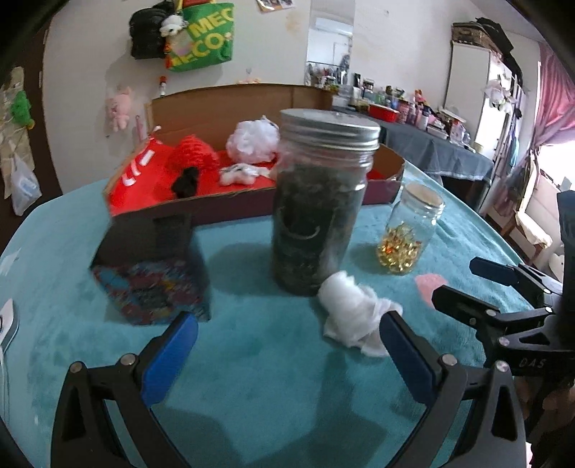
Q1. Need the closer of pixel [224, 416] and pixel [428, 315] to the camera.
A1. pixel [224, 416]

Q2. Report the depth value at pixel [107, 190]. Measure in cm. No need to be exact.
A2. ~16 cm

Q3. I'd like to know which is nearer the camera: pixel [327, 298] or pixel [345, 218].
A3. pixel [345, 218]

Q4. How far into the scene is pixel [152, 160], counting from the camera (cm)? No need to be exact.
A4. ~29 cm

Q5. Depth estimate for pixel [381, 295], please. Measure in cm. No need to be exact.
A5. ~17 cm

